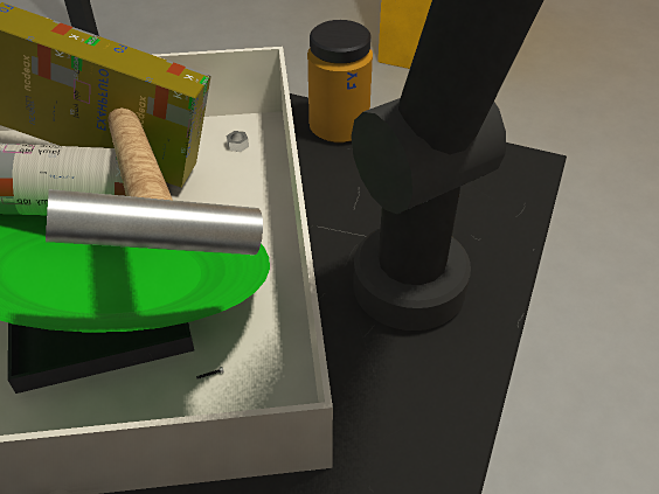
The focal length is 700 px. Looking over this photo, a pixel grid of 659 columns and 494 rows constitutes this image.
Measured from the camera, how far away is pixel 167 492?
445 millimetres

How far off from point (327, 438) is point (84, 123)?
1.151 ft

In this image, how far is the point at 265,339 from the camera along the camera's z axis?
52.5cm

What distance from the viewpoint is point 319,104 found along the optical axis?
0.663 m

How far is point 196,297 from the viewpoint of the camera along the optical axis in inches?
18.77

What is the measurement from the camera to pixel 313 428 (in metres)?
0.417

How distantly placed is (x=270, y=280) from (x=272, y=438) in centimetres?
17.0

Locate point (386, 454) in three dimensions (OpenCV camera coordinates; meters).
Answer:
(0.037, 0.138, 0.463)

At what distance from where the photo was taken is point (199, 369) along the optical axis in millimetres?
506

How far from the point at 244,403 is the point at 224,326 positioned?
70 mm

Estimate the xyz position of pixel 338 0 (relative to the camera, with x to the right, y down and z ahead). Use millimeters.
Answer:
(27, -782, 2234)

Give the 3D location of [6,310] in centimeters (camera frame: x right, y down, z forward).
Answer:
(-19.2, 3.8, 41.6)

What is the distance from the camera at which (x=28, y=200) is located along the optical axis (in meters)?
0.513

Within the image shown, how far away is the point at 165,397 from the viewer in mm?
490

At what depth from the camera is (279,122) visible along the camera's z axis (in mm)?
714
